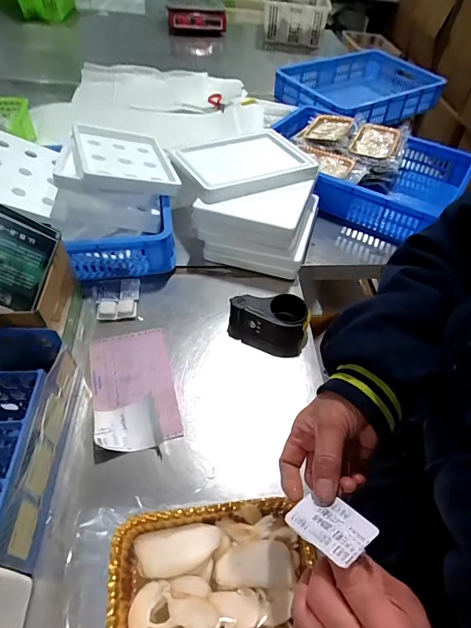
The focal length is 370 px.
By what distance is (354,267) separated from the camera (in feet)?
3.016

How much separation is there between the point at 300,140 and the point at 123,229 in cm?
57.4

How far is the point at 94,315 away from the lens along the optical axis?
0.783 meters

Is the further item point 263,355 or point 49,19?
point 49,19

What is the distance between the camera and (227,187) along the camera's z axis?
2.724 feet

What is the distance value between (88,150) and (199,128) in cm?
60.8

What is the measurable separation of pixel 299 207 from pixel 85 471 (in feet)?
2.340

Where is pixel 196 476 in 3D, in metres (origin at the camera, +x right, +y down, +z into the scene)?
(-0.062, 0.260, 0.577)

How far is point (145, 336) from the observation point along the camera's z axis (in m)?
0.749

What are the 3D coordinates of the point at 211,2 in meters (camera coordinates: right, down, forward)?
(-0.089, -1.282, 1.716)

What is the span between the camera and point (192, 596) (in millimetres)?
321

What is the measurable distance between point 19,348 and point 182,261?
0.398m

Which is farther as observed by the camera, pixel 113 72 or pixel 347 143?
pixel 113 72

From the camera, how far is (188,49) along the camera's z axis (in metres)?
1.766

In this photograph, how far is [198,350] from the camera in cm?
73.7

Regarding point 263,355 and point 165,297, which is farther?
point 165,297

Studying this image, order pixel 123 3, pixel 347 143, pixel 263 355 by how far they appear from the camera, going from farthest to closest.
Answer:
pixel 123 3
pixel 347 143
pixel 263 355

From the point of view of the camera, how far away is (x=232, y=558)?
0.336 m

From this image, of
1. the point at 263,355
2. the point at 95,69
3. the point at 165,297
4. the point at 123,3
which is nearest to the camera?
the point at 263,355

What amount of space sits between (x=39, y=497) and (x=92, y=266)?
47.5cm

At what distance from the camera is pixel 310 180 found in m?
0.892

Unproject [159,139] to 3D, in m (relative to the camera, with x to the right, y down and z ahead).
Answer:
(-0.272, -0.633, 1.479)

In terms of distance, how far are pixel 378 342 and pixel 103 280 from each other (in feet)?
2.270
